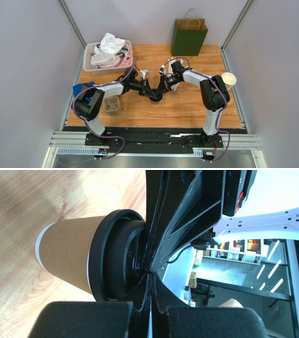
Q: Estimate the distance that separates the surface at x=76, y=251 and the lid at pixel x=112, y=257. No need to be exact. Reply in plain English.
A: 3 centimeters
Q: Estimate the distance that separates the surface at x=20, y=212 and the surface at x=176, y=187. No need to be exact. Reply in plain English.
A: Approximately 14 centimeters.
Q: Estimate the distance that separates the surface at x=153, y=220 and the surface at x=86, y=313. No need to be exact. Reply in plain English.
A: My estimate is 9 centimeters.
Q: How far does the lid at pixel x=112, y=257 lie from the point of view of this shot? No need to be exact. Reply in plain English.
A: 11 centimeters from the camera.
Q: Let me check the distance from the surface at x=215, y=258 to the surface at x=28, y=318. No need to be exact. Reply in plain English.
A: 494 centimeters
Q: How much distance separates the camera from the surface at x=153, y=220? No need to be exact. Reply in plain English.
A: Approximately 11 centimeters.
